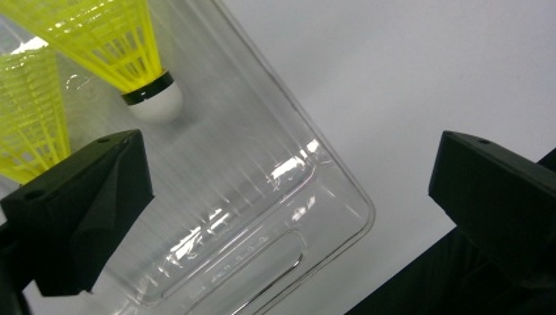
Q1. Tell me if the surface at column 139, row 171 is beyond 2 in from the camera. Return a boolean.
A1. True

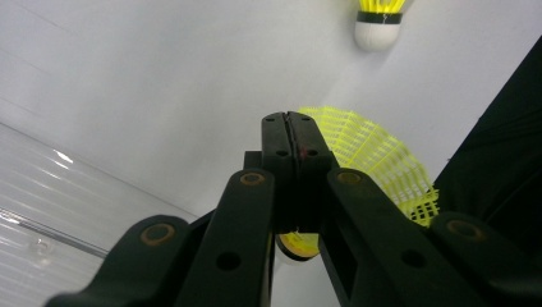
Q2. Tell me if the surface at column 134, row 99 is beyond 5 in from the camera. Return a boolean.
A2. True

